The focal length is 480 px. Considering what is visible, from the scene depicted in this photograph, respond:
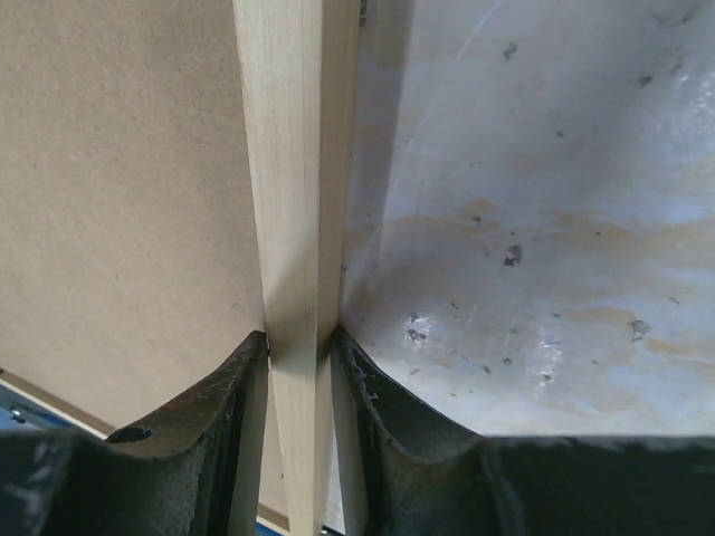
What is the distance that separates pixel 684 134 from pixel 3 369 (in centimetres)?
43.0

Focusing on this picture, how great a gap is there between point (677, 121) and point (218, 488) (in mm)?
85

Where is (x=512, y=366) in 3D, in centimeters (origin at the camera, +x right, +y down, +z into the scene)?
(3.9, 2.5, 12.8)

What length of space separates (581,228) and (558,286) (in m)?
0.016

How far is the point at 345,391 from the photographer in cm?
11.1

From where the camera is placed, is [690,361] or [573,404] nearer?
[690,361]

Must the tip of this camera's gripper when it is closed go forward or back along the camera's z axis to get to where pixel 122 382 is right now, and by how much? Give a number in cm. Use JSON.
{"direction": "forward", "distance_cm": 9.7}

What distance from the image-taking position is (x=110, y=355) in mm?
223

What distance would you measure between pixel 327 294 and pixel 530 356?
2.04 inches

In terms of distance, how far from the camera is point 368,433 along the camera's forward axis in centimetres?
7.6

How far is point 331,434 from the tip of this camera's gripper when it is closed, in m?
0.054

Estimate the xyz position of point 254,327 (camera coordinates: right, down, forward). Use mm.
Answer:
(-33, 19, 150)

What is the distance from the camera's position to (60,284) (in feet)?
0.612

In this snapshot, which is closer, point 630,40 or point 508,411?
point 630,40

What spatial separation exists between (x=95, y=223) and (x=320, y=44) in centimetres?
10.5

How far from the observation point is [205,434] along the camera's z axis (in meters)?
0.069

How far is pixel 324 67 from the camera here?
0.077m

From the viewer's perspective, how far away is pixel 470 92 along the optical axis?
0.262ft

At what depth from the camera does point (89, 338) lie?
21.8 centimetres

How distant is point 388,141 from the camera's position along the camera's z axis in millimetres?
92

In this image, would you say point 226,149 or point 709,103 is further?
point 226,149

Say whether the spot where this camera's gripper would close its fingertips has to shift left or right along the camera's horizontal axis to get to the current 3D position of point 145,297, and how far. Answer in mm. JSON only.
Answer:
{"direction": "left", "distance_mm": 57}

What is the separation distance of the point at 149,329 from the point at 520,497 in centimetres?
17.7

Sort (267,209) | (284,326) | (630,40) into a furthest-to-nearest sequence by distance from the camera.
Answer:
(284,326) > (267,209) > (630,40)

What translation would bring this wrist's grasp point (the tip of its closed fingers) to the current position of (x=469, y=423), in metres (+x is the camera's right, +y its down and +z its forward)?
(0.053, 0.027, 0.006)

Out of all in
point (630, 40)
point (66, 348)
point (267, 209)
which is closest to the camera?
point (630, 40)

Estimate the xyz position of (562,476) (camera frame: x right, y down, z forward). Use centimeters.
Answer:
(1.4, 1.4, 3.3)
